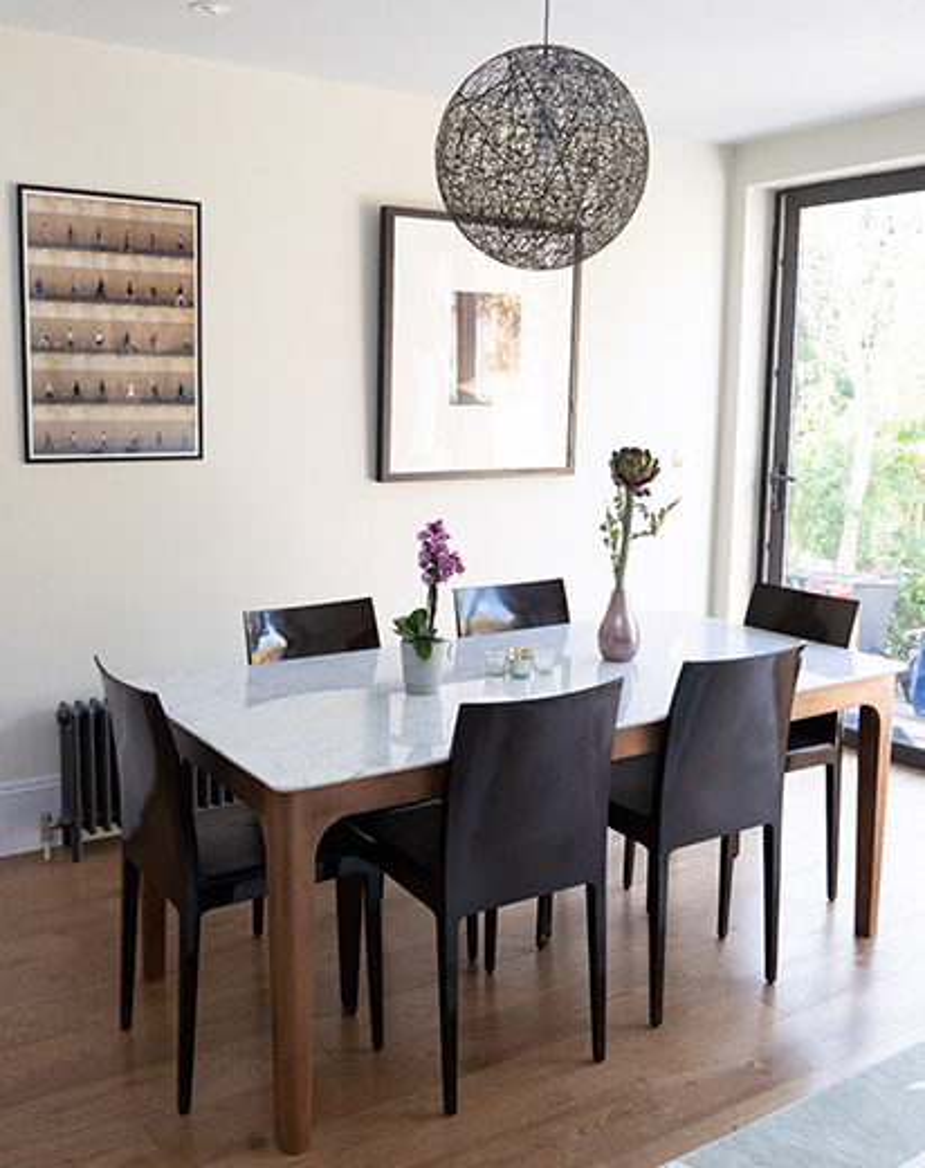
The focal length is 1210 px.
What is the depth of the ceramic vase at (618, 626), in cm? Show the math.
Edge pixels: (618, 588), (618, 663)
Actual size ~ 20.7 cm
Apparent size = 663 - 588 = 75 px
Depth = focal length * actual size / apparent size = 1210 * 20.7 / 75 = 334.0 cm
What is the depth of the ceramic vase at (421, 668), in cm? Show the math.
Edge pixels: (433, 640), (433, 694)
Actual size ~ 13.5 cm
Apparent size = 694 - 640 = 54 px
Depth = focal length * actual size / apparent size = 1210 * 13.5 / 54 = 302.5 cm
